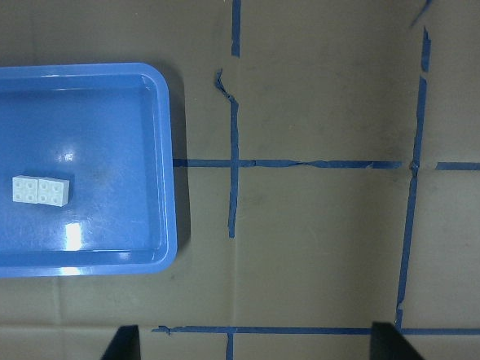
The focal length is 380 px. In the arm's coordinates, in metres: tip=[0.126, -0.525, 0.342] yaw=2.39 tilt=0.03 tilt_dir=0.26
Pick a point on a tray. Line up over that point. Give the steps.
Tray: at (88, 125)
Spot straight below the gripper: (238, 208)
Offset right in the image ≈ -0.193 m
Offset up in the image ≈ 0.113 m
Image right, in the arm's axes = (cos(yaw), sin(yaw)) = (cos(2.39), sin(2.39)) = (-0.731, 0.683)
Image up, in the arm's axes = (-sin(yaw), cos(yaw)) = (-0.683, -0.731)
Move = offset right × image right + offset up × image up = -0.193 × (-0.731, 0.683) + 0.113 × (-0.683, -0.731) = (0.064, -0.214) m
Goal = tip + move = (0.126, -0.525) + (0.064, -0.214) = (0.190, -0.739) m
Distance to move = √(0.064² + (-0.214)²) = 0.223 m
Lined up before the move (within 0.02 m)? 0.223 ≥ 0.02, so no
